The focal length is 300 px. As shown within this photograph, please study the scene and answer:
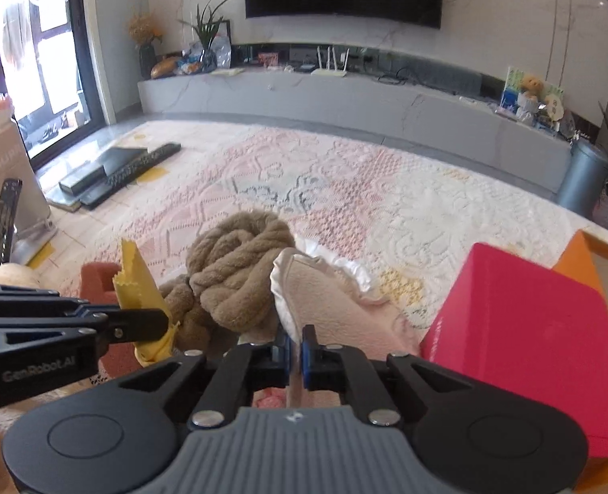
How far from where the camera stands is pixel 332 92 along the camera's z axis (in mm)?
1542

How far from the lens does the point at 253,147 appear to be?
0.517 m

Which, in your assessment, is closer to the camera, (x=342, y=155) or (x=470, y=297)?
(x=470, y=297)

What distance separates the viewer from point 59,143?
69.00 inches

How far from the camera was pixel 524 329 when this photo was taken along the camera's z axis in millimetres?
115

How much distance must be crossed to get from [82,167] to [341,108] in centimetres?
144.1

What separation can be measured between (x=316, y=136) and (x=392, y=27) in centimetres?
140.5

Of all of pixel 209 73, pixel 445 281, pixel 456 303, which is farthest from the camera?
pixel 209 73

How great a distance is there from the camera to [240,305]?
182mm

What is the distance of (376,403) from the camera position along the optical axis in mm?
60

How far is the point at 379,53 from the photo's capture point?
149.1cm

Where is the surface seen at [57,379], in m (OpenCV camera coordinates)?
(-0.097, 0.051, 0.079)

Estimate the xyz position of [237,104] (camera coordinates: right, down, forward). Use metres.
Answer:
(-0.435, -0.951, 1.811)

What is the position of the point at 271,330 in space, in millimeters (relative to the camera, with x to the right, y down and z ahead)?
(-21, 53, 187)

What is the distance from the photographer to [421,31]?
1288mm

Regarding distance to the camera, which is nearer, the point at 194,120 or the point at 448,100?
the point at 448,100

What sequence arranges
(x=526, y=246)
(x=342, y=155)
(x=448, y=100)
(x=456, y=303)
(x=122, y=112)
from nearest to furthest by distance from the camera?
1. (x=456, y=303)
2. (x=526, y=246)
3. (x=342, y=155)
4. (x=448, y=100)
5. (x=122, y=112)

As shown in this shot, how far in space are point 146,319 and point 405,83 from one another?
177.4 cm

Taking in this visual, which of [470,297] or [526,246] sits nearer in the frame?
[470,297]

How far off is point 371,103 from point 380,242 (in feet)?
4.698

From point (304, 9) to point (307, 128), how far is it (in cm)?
78.4

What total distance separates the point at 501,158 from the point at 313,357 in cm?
174.0

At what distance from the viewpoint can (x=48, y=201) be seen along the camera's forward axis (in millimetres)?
421
